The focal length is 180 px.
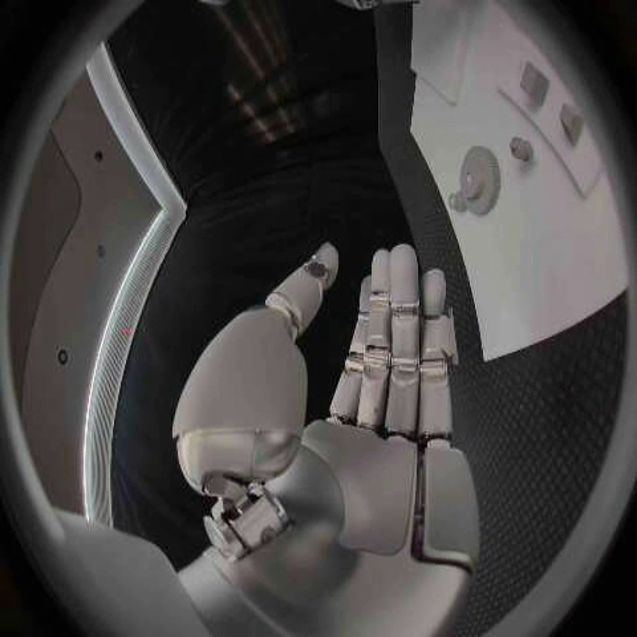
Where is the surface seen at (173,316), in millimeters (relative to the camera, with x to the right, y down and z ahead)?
(-996, -16, 991)

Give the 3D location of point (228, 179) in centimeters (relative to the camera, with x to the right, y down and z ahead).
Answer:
(-76.1, -92.6, 122.8)

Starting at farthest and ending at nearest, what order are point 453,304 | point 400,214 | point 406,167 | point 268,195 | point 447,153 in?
point 268,195 > point 400,214 > point 406,167 > point 453,304 > point 447,153

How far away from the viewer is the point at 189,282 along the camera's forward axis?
104.0 centimetres

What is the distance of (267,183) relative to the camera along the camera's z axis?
44.11 inches

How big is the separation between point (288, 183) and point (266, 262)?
0.508m

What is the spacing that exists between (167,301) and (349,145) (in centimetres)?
153.8

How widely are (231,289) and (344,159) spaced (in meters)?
0.948

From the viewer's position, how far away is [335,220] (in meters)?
0.860

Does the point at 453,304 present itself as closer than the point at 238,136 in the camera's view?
Yes

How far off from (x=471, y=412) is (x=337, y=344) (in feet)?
1.579

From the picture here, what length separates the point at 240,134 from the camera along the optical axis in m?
0.945

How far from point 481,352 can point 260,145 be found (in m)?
1.476

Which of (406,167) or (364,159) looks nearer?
(406,167)

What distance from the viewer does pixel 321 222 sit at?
2.878 ft

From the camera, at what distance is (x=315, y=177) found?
1.011 metres

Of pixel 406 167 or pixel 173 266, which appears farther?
pixel 173 266

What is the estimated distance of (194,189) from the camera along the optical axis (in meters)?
1.331

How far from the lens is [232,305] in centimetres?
86.1

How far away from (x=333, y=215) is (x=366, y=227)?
0.603 feet

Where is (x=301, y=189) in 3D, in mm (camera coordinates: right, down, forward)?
(-116, -638, 1003)

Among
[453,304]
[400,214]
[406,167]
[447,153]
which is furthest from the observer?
[400,214]

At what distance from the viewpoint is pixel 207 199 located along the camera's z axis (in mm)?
1329
